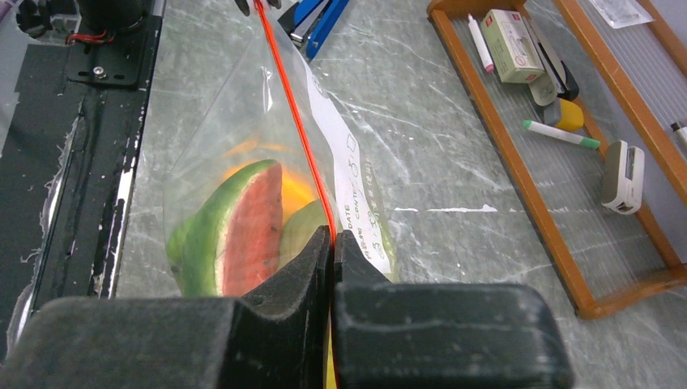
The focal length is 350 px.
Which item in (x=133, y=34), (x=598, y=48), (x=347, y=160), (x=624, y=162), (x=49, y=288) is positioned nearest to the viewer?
(x=347, y=160)

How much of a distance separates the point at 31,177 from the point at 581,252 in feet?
2.100

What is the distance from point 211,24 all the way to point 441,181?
0.369 meters

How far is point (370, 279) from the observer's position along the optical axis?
8.8 centimetres

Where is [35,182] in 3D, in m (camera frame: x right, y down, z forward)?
(-0.307, -0.010, 0.339)

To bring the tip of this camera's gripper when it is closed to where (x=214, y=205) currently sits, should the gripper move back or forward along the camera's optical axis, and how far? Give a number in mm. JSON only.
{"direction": "forward", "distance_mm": 53}

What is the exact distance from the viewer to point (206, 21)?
464mm

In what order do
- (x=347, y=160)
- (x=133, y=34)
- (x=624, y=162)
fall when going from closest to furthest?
(x=347, y=160), (x=133, y=34), (x=624, y=162)

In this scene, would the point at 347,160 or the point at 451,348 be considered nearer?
the point at 451,348

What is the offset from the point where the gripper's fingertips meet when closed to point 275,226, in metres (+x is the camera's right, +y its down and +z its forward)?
(-0.038, 0.001, 0.059)

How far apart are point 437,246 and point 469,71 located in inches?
10.60

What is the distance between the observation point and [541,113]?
1.746 ft

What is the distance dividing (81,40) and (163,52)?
0.084 m

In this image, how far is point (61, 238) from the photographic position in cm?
33.0

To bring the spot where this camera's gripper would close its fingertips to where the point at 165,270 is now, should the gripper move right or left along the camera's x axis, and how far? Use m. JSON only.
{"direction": "left", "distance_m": 0.175}

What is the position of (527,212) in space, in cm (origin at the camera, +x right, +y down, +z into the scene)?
(23.9, 2.7, 47.1)

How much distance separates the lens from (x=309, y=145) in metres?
0.179

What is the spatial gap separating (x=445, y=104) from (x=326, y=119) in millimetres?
361

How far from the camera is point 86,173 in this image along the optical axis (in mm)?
357

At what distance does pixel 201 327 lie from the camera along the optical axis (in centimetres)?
3.2

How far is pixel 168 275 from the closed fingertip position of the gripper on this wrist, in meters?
0.264

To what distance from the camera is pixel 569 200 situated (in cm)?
49.2

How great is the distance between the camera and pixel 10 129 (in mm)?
353

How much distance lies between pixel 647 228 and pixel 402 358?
0.624 m

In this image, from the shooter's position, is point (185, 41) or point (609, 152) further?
point (609, 152)

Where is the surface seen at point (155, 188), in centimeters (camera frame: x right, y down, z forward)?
(-20.5, -0.5, 37.0)

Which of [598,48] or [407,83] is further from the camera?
[407,83]
